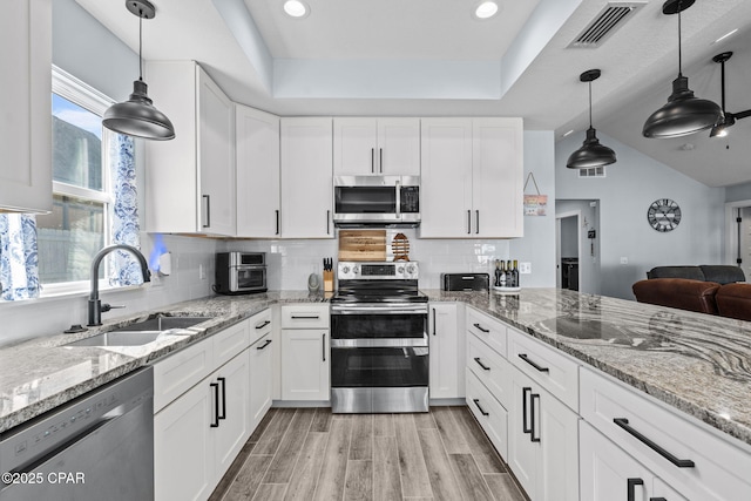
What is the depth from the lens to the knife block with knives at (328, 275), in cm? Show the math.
Edges: (328, 257), (328, 292)
Actual size across the view ≈ 32.6 cm
Size in pixels = 292 − 257 = 35 px
Focal length ≈ 350 px
Depth = focal length × actual size / size in pixels = 350 × 32.6 / 35 = 326.0 cm
